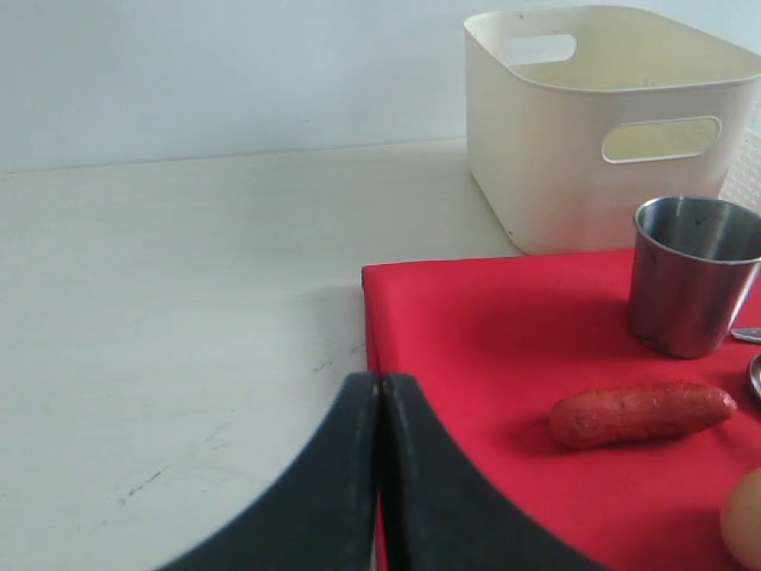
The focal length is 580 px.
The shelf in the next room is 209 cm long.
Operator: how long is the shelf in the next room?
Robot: The shelf in the next room is 209 cm long.
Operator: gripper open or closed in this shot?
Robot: It looks closed, with the dark fingers together at the bottom of the frame.
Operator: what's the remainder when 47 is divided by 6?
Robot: 5
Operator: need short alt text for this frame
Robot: Robot gripper over a white table with a red cloth and toy food
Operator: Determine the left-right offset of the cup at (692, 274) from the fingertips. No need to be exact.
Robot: Right 7 inches
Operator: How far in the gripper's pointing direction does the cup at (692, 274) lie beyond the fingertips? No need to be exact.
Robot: Approximately 9 inches
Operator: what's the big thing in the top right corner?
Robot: a cream plastic basket with handle cutouts
